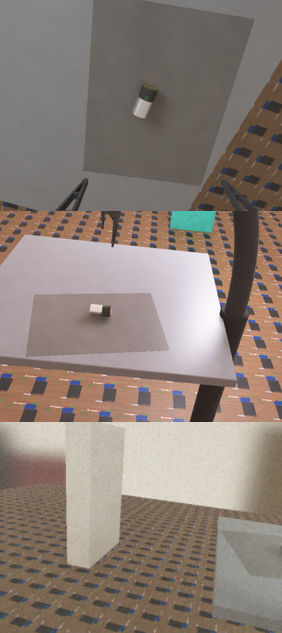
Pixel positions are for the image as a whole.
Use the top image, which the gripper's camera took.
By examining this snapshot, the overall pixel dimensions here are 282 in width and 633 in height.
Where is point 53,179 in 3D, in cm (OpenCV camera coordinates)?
(-21.2, 17.9, 46.9)

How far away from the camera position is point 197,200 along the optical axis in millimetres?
1525

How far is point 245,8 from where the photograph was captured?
0.339 metres

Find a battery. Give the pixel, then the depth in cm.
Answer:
(144, 100), 36.4 cm

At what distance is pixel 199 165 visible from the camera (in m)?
0.453

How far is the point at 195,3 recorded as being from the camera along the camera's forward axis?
33.6 cm

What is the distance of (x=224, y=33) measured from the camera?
0.353 m

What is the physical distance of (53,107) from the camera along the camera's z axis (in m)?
0.405

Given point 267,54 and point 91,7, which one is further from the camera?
point 267,54

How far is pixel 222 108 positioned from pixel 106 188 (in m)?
0.335

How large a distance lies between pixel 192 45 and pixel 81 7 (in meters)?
0.211

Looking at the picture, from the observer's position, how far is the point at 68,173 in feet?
1.519

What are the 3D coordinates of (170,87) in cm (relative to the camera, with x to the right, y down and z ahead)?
(6.0, -3.7, 38.8)

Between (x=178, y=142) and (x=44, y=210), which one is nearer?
(x=178, y=142)

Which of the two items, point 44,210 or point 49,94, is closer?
point 49,94

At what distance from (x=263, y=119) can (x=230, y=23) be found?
1.165 meters

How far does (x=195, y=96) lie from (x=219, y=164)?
3.933 ft

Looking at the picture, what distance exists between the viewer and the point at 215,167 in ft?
4.647
